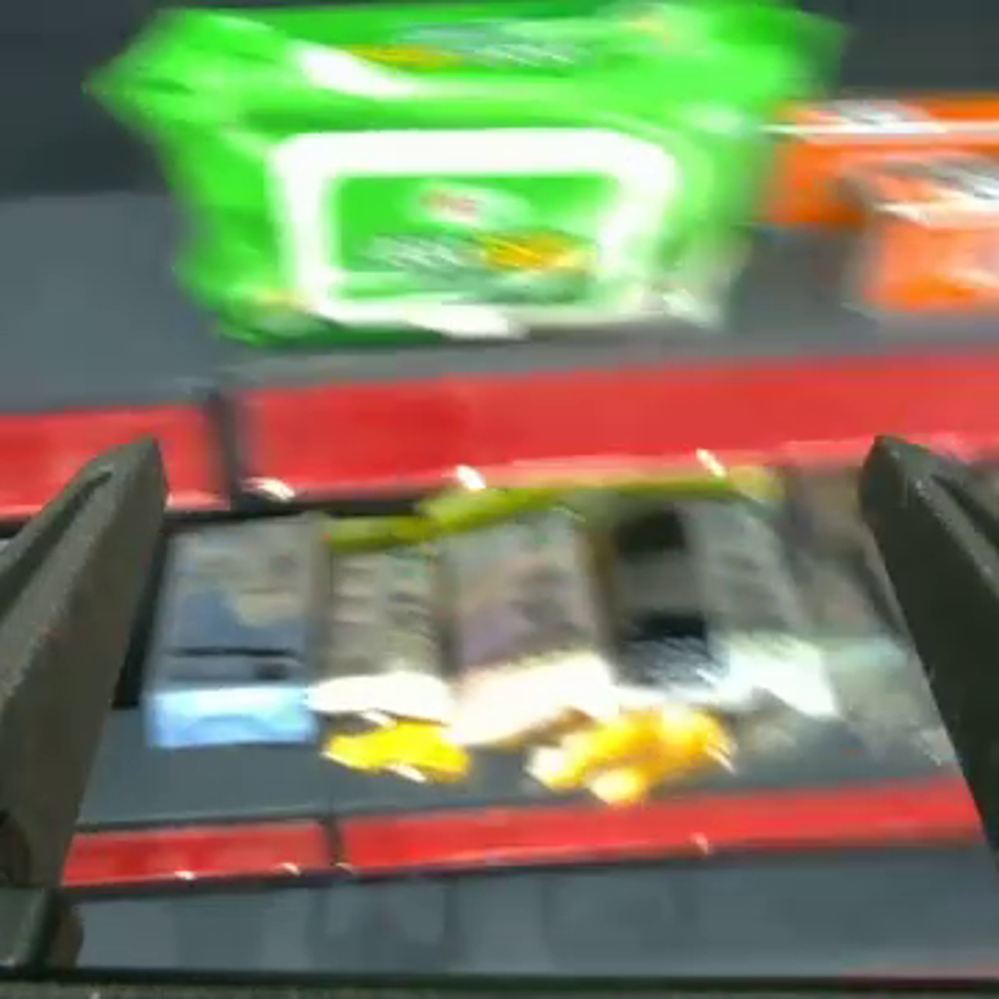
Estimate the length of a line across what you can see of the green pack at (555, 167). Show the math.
Actual size ≈ 18.9 cm
Opposite edges: (173, 179), (767, 161)
Size in the image = √((767 − 173)² + (179 − 161)²) = 594 px
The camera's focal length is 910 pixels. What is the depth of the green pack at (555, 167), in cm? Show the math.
Depth = focal length × actual size / size in the image = 910 × 18.9 / 594 = 29.0 cm
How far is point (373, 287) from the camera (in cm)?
30.8
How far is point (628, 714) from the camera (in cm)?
63.6
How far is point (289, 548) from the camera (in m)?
0.754
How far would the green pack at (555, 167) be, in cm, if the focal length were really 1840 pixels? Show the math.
Depth = focal length × actual size / size in the image = 1840 × 18.9 / 594 = 58.5 cm
